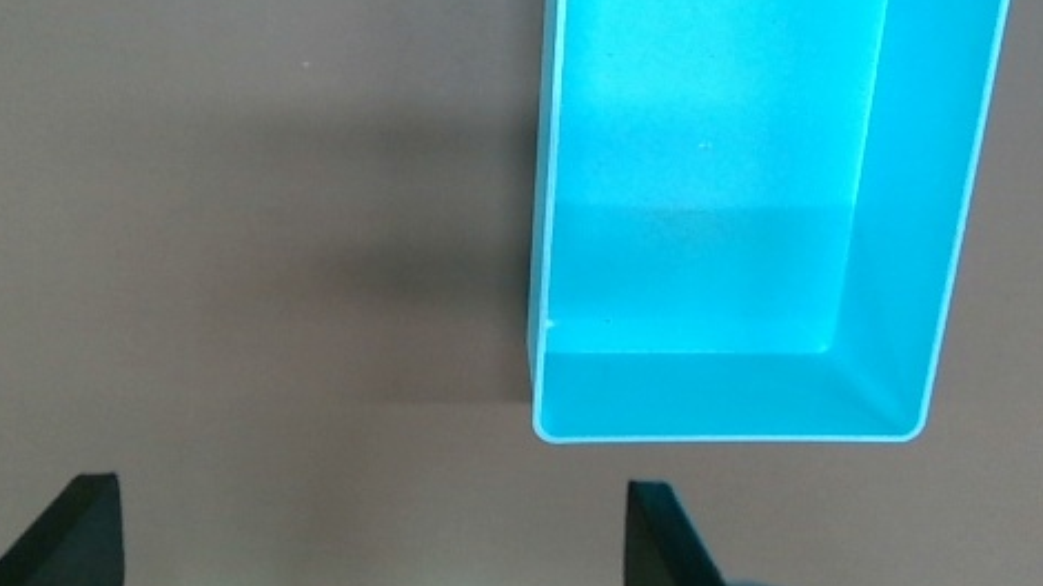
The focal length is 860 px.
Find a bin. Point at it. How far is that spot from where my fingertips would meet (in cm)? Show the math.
Where the fingertips would meet: pixel (381, 502), depth ≈ 16.4 cm
Bin: pixel (755, 189), depth ≈ 57.8 cm
Forward = object depth − fingertip depth = 57.8 − 16.4 = 41.4 cm
Right of the fingertips ≈ 22.5 cm
Down from the fingertips ≈ -6.0 cm
Total distance = √(forward² + right² + down²) = √(41.4² + 22.5² + (-6.0)²) = 47.5 cm
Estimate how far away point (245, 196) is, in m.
0.57
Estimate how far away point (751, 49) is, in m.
0.55
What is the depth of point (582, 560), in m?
0.65
